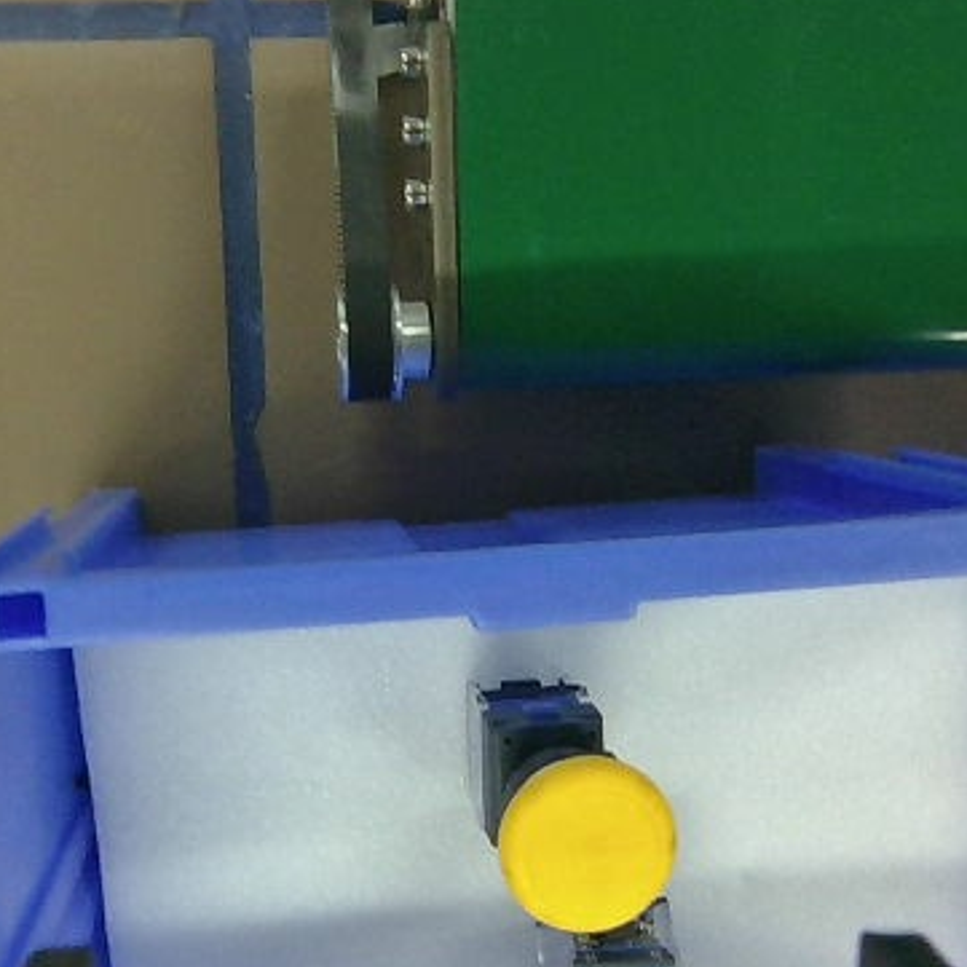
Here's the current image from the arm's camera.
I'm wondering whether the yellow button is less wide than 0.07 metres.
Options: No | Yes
Yes
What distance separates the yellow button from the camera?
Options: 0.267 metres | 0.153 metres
0.267 metres
